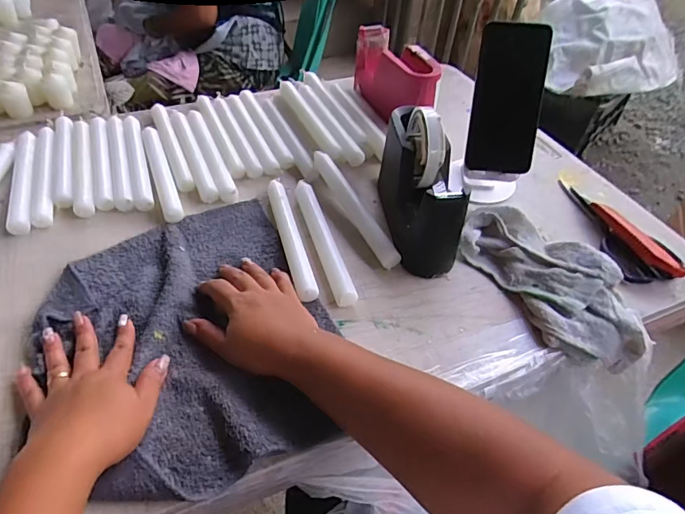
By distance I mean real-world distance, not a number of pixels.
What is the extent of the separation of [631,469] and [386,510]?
0.251m

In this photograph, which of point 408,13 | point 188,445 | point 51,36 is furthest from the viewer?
point 408,13

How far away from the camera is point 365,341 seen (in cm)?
44.5

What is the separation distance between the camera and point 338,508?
1.474 feet

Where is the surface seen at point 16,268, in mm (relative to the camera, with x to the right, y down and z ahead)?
(-347, 12, 484)

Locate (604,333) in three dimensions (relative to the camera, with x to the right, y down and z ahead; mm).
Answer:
(248, 73, 453)

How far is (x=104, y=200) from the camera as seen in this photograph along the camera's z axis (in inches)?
21.58

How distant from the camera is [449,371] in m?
0.429

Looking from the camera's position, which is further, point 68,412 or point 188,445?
point 188,445

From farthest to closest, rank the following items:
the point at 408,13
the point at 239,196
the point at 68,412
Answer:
the point at 408,13
the point at 239,196
the point at 68,412

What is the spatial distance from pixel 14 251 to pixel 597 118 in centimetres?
201.2

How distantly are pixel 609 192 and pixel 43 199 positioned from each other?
2.329ft

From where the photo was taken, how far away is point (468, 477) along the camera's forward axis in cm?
29.7

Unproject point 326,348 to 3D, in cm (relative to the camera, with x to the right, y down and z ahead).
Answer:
(-1.3, 7.3, 36.6)

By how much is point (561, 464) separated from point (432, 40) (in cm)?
210.0

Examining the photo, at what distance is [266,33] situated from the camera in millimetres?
1218

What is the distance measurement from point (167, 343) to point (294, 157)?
1.041 ft

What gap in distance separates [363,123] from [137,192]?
0.314m

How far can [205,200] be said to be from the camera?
0.580 metres

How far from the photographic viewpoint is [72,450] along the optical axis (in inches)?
11.84

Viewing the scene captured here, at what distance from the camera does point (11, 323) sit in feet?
1.427

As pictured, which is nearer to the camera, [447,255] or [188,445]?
[188,445]

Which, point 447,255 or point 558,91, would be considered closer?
point 447,255
